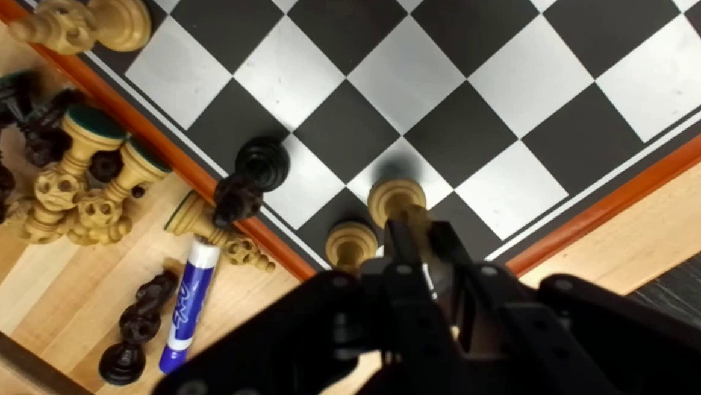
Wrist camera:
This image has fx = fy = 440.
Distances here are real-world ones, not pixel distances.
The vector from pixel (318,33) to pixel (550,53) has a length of 104mm.
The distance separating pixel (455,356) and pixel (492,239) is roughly 161mm.
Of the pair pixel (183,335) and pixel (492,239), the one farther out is pixel (183,335).
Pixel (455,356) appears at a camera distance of 86mm.
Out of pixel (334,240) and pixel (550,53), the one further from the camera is pixel (334,240).
